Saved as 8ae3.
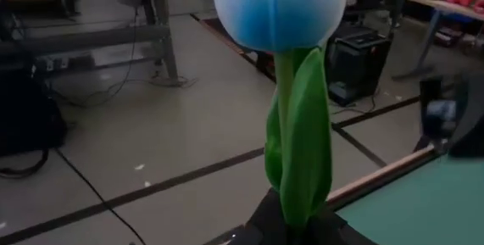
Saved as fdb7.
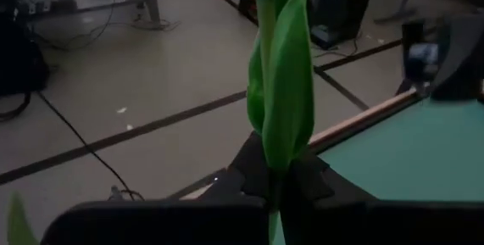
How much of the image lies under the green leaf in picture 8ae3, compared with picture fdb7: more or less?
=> less
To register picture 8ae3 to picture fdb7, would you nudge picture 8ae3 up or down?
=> up
